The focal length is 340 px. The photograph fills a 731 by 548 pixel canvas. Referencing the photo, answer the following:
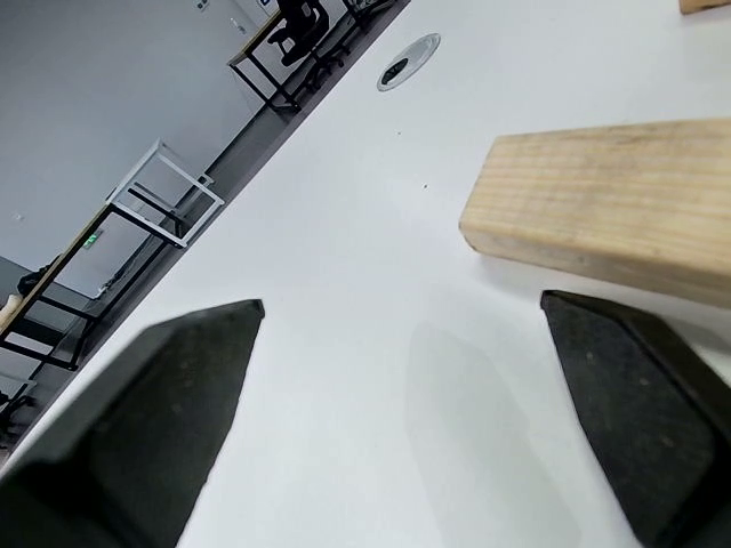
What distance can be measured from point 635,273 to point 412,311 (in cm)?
8.1

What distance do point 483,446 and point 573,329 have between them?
47 mm

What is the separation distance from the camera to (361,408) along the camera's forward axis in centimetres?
13.9

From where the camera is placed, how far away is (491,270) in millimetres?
136

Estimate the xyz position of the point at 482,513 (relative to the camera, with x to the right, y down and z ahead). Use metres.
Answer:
(0.028, 0.060, 0.094)

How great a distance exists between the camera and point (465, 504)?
0.319 ft

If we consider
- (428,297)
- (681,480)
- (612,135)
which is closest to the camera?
(681,480)

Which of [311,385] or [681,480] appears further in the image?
[311,385]

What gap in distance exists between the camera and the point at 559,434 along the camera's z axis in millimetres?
93

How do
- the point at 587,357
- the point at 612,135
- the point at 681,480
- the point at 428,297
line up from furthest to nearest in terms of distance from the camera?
the point at 428,297
the point at 612,135
the point at 587,357
the point at 681,480

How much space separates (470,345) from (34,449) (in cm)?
11.1

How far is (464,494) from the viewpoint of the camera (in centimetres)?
9.9

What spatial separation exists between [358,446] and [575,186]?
0.377ft

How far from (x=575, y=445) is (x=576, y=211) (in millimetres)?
64

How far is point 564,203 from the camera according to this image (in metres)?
0.104

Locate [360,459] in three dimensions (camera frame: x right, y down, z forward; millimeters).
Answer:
(-7, 61, 126)

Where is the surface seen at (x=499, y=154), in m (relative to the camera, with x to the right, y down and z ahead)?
(0.048, -0.055, 0.139)

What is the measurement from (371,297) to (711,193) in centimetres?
12.7

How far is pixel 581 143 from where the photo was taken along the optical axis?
0.111 meters

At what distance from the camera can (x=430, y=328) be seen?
0.461 ft

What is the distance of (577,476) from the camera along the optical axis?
0.086 m

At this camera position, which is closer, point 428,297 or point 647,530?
point 647,530

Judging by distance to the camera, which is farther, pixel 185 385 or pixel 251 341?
pixel 251 341
